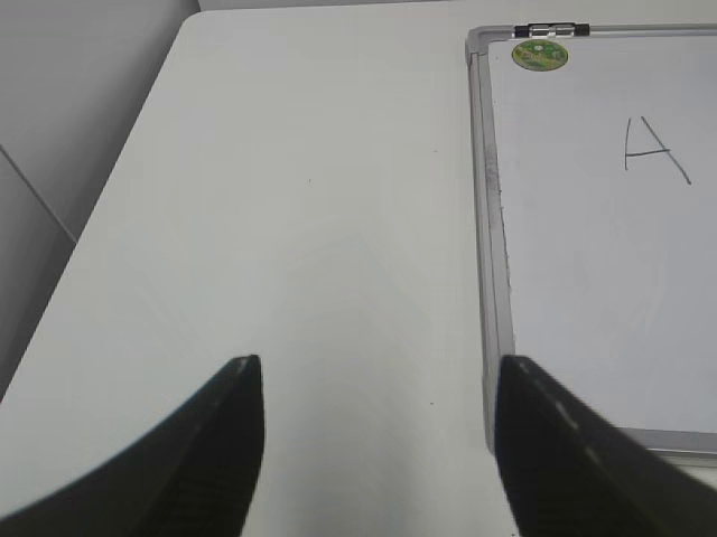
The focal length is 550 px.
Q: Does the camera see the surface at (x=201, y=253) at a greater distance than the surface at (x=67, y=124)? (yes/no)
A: no
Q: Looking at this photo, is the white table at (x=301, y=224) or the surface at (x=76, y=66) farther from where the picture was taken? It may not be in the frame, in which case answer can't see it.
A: the surface at (x=76, y=66)
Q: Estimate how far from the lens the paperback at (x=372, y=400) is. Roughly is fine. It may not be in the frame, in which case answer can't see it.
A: can't see it
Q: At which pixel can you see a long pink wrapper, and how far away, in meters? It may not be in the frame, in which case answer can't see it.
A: can't see it
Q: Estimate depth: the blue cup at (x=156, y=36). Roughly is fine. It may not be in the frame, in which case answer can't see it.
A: can't see it
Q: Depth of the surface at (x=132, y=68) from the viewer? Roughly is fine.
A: roughly 0.63 m
